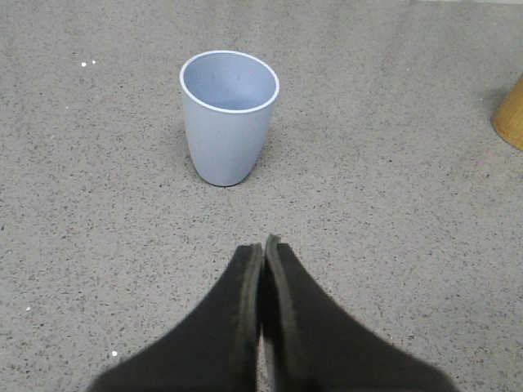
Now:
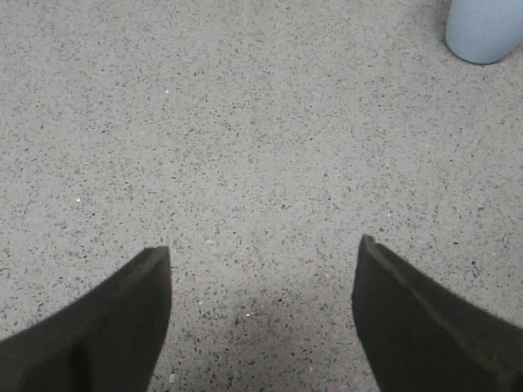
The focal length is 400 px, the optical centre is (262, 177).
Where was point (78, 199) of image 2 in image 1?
[28, 308]
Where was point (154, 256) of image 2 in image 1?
on the gripper
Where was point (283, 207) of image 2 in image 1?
hidden
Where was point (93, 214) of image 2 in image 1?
[41, 325]
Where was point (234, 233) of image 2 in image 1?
hidden
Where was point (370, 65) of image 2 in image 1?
[319, 191]
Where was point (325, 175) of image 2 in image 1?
hidden
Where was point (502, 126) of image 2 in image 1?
[430, 257]
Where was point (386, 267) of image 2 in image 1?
on the gripper
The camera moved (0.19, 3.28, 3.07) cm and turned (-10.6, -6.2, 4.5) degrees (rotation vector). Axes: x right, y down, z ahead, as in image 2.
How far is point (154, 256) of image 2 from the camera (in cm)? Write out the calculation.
Same point in image 1: it moves with the camera, so can't triangulate
Depth ~ 10.7 cm
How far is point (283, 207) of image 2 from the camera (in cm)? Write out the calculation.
Same point in image 1: hidden, so can't triangulate
Depth ~ 28.2 cm
